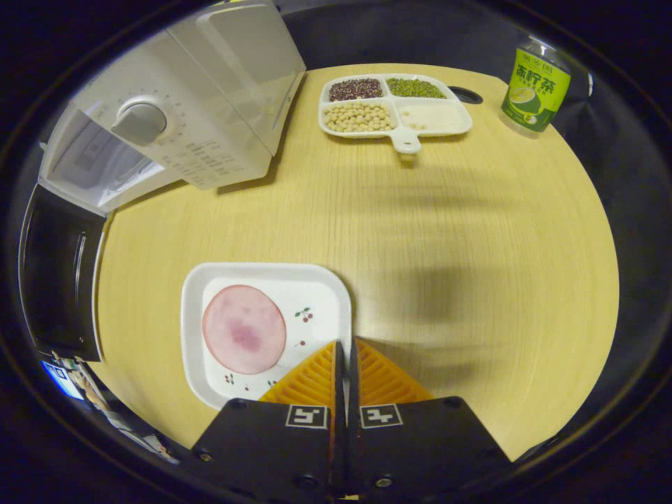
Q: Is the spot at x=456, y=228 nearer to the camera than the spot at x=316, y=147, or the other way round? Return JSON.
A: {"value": "spot at x=456, y=228"}
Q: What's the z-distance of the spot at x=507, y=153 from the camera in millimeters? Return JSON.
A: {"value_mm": 154}
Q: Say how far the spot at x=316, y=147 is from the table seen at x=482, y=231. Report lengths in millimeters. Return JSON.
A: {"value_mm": 174}
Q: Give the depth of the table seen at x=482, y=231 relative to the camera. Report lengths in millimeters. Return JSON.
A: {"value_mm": 144}
